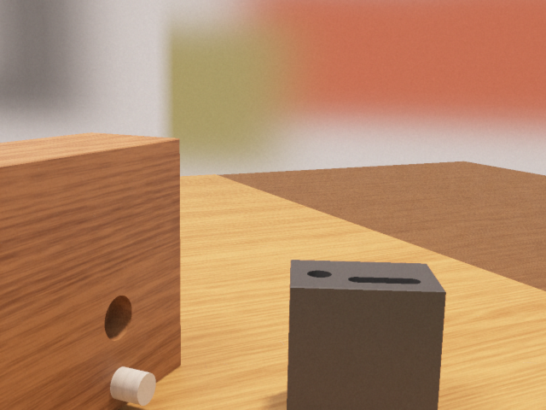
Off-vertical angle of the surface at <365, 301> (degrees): 0
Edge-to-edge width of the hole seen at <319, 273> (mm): 11
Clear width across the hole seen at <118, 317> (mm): 20
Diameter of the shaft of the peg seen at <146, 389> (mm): 14
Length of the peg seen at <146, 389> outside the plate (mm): 15
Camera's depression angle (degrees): 11
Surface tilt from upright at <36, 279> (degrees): 0
